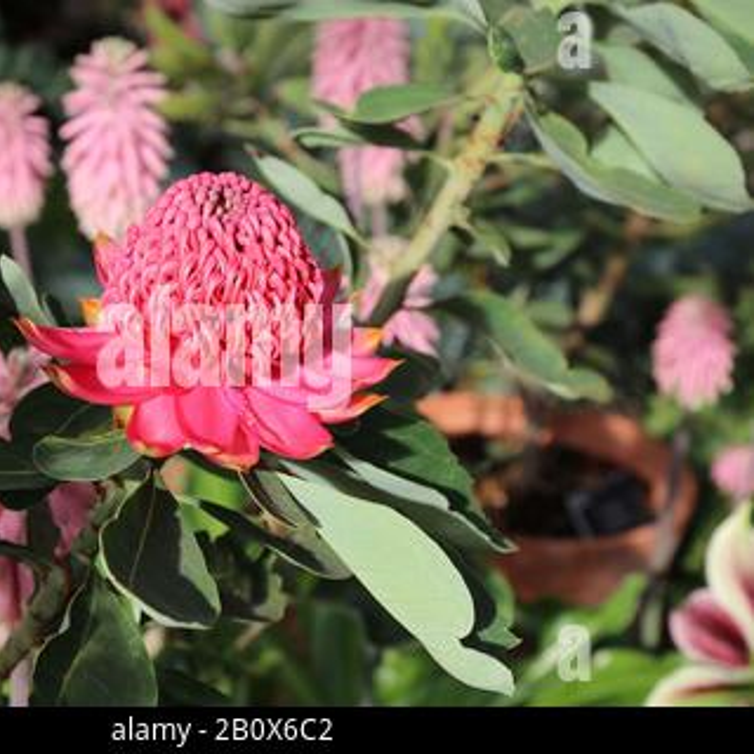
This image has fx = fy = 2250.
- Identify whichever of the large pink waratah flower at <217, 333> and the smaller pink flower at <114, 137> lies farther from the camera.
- The smaller pink flower is the more distant one.
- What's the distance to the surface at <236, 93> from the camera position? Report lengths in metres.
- Looks like 1.299 metres.
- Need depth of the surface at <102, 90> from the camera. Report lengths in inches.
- Around 41.9 inches.
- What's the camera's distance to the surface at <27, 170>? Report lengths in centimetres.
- Depth: 109.1 centimetres.
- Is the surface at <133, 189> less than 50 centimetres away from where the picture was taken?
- No.
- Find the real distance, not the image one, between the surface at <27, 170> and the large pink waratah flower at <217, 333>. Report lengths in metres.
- About 0.313 metres apart.
